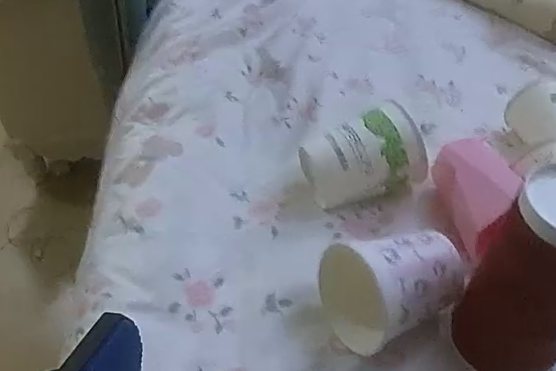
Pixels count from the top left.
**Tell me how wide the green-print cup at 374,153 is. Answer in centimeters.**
6.0 centimeters

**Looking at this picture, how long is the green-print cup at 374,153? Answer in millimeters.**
89 millimeters

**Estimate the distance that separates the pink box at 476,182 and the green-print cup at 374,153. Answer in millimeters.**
77 millimeters

